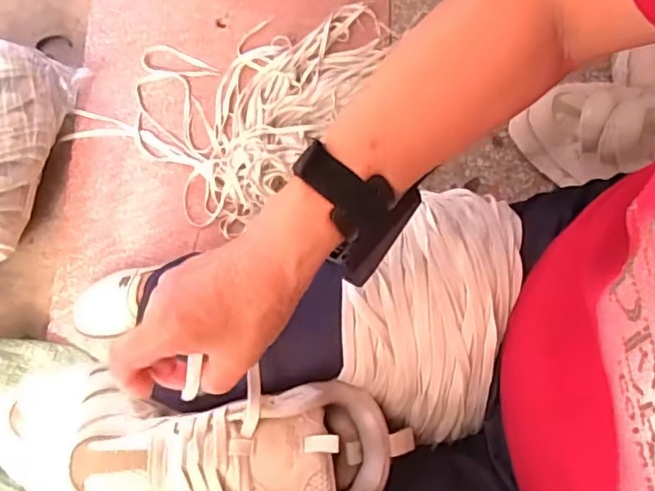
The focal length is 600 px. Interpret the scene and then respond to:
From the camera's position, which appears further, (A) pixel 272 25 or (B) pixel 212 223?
(A) pixel 272 25

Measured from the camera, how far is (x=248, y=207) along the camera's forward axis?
883mm

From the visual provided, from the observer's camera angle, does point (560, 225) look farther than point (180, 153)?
No

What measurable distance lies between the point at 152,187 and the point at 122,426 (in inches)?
21.99

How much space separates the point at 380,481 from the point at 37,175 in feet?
2.254

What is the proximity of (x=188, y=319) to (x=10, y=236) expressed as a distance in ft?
2.014

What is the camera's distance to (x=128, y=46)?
985 mm

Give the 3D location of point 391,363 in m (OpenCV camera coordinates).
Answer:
(0.043, 0.080, 0.410)

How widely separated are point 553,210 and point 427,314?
0.127 metres

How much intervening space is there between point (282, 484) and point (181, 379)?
0.092 m

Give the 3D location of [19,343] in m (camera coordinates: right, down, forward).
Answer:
(-0.423, 0.135, 0.827)

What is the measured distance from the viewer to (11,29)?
1.047 metres

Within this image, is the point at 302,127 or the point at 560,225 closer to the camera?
the point at 560,225

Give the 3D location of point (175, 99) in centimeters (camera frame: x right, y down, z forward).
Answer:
(-24.4, -23.5, 96.5)

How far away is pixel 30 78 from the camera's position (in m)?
0.870

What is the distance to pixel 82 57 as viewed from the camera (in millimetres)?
1026

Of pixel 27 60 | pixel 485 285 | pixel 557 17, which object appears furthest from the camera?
pixel 27 60

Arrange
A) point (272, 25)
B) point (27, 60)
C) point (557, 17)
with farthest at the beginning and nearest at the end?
1. point (272, 25)
2. point (27, 60)
3. point (557, 17)

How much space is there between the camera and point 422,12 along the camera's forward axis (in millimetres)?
1040

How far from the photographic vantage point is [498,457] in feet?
1.407

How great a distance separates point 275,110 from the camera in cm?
93.6

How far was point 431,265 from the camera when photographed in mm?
406

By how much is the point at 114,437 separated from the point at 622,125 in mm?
752
